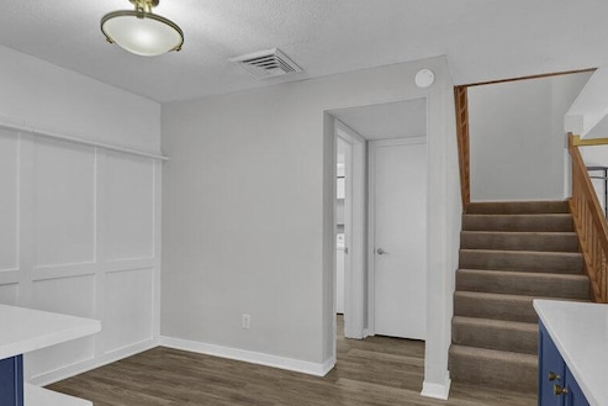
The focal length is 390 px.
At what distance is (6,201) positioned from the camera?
9.18ft

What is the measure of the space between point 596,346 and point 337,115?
264 cm

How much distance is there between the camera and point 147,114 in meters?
3.96

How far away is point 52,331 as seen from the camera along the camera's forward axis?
113 cm

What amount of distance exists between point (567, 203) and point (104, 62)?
482 cm

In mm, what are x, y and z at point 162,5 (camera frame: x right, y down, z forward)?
(-797, -1107, 2283)

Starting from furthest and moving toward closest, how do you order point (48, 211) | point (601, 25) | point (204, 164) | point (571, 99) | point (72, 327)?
point (571, 99) → point (204, 164) → point (48, 211) → point (601, 25) → point (72, 327)

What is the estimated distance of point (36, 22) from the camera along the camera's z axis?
98.9 inches

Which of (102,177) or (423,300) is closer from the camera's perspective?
(102,177)

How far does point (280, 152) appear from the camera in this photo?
11.2 ft

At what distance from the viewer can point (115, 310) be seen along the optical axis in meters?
3.54

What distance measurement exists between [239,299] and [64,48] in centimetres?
235

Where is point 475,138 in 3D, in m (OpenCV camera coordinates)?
(2.55, -0.95, 5.87)

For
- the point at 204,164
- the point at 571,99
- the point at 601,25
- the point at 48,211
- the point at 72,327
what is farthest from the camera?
the point at 571,99

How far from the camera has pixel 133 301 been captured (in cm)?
373

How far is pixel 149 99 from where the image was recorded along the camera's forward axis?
3971 mm

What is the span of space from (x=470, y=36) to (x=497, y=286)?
2.23m

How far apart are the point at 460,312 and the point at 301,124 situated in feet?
7.16

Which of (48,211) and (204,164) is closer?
(48,211)

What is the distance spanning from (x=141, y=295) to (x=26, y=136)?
1.70 meters

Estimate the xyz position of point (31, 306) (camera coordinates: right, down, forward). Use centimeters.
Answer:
(-200, 77, 290)

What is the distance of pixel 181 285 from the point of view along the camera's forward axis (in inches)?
152

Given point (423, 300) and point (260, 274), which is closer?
point (260, 274)
